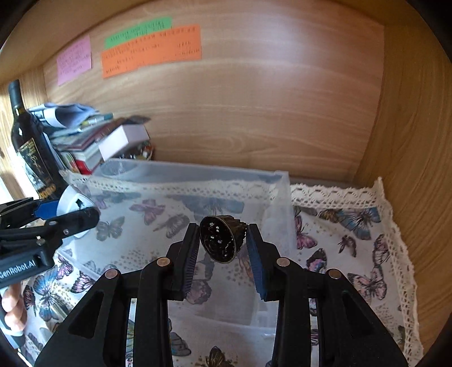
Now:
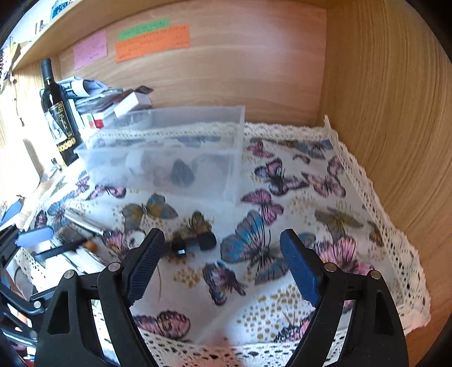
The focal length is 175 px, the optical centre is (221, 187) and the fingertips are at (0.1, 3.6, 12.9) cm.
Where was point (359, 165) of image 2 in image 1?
[409, 258]
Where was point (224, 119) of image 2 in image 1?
[251, 181]
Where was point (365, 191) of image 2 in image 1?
[406, 290]
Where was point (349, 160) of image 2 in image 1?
[399, 249]
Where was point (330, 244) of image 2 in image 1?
out of view
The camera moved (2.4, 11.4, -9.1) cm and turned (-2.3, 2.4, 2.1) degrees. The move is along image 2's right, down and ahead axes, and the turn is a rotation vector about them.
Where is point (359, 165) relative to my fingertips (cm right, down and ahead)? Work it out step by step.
Match in image 1: (409, 258)
Lens distortion: too large to triangulate
Depth ≈ 21.2 cm
Right of the camera ≈ 21.8 cm
Down from the camera ≈ -3.5 cm
From the fingertips = (right, down, depth) − fingertips = (21.8, -3.5, 21.2) − (0.1, 3.6, 12.9) = (21.7, -7.1, 8.3) cm
Between the fingers? no
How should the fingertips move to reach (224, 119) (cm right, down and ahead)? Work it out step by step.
Match in image 1: (251, 181)
Lens distortion: too large to triangulate
Depth ≈ 31.6 cm
Right of the camera ≈ 0.5 cm
Down from the camera ≈ -13.0 cm
From the fingertips = (right, down, depth) − fingertips = (0.5, -13.0, 31.6) − (0.1, 3.6, 12.9) = (0.4, -16.6, 18.7) cm
Between the fingers? no
